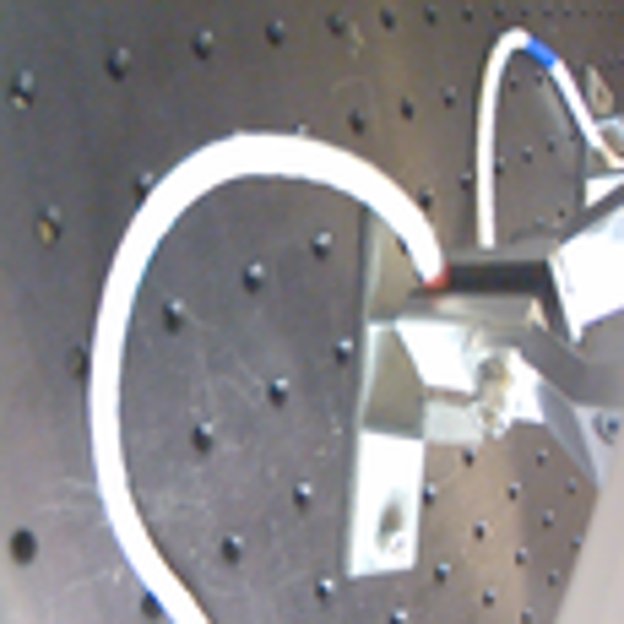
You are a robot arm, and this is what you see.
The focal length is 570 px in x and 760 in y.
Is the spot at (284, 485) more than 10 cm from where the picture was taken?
yes
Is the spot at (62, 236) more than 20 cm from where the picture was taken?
no
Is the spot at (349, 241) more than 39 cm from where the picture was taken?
no
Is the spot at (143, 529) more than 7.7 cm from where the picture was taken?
yes
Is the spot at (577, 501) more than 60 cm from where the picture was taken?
no
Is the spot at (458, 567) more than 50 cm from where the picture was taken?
no
